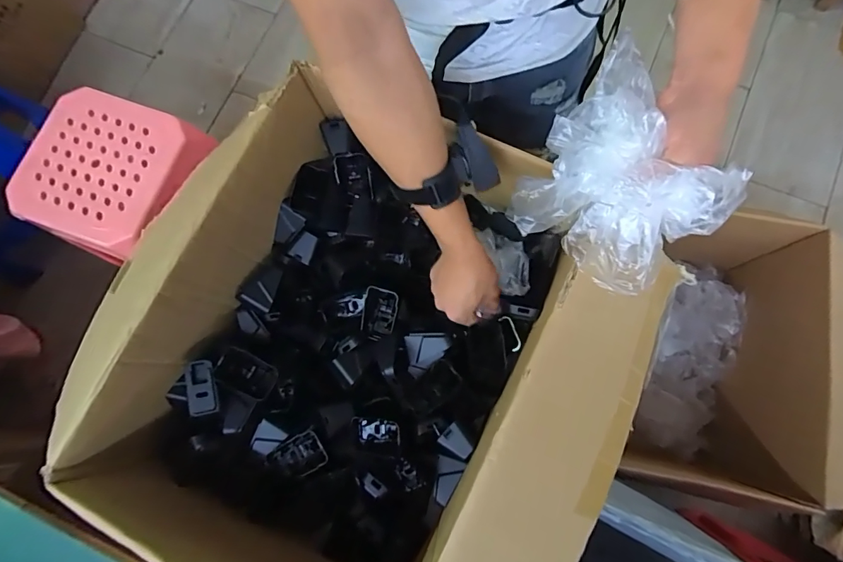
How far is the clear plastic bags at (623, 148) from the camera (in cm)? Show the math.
Opposite edges: (639, 52), (512, 221)
Real span ≈ 17.8 cm
Span in the image = √((639 - 512)² + (221 - 52)²) = 211 px
Focal length ≈ 440 px
Depth = focal length · real span / span in the image = 440 · 17.8 / 211 = 37.1 cm
